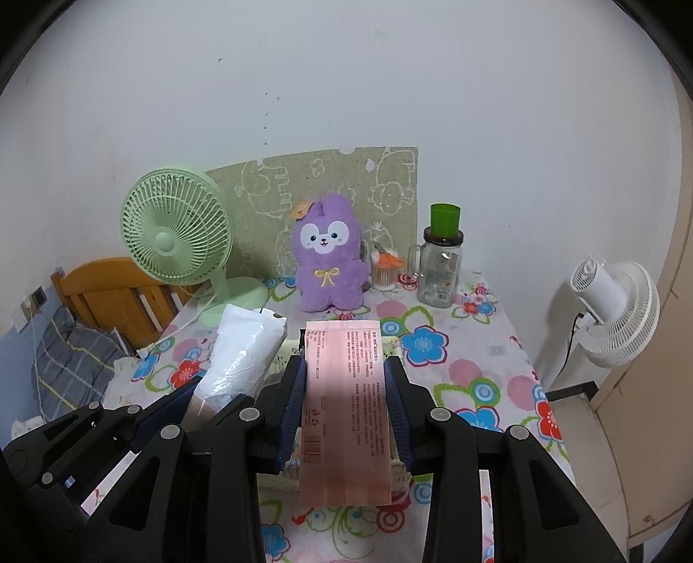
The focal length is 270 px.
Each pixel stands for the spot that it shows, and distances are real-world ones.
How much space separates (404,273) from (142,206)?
0.540m

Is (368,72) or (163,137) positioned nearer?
(368,72)

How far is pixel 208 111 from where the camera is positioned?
41.5 cm

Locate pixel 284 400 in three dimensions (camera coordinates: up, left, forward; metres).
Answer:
(-0.036, 0.021, 0.085)

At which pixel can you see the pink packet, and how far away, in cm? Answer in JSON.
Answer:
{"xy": [342, 389], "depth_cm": 11.4}

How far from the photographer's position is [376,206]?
53.0 cm

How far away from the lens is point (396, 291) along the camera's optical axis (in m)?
0.545

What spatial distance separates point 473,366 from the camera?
362mm

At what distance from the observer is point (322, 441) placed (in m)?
0.102

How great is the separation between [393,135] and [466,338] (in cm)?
39.9

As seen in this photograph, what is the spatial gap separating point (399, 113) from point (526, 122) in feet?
0.943

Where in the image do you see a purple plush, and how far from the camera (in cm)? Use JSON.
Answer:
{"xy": [328, 259], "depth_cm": 47.5}

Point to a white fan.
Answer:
[614, 311]

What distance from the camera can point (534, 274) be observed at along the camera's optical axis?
57.5cm

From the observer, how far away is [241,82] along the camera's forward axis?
0.381 metres

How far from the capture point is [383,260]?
494mm

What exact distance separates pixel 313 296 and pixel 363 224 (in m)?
0.193

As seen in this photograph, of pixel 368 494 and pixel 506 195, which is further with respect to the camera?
pixel 506 195

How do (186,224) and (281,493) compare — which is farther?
(186,224)

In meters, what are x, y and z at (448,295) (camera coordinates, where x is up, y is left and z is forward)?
(0.002, -0.190, 0.460)

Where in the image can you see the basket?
(283,358)
